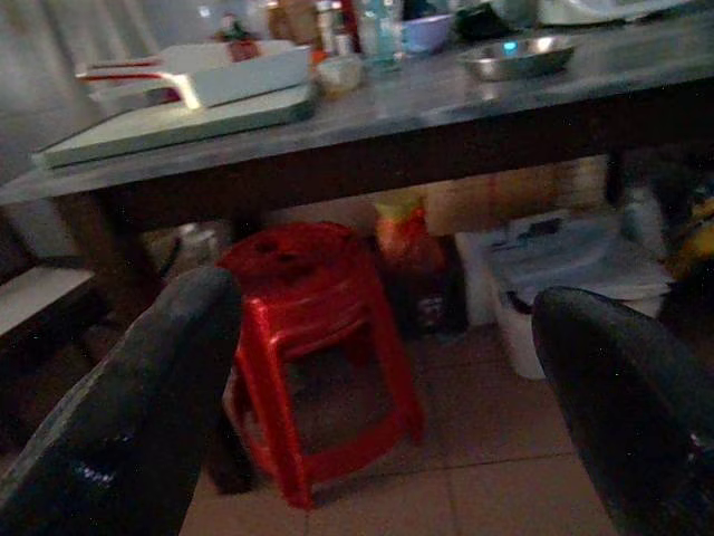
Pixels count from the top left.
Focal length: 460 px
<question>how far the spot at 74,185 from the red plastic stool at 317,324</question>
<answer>0.398 m</answer>
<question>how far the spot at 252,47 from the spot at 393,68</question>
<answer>0.248 m</answer>
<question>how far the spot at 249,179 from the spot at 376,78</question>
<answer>0.351 m</answer>
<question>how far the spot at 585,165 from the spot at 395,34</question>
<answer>0.607 m</answer>
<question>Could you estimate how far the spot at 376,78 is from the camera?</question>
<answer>0.784 m</answer>
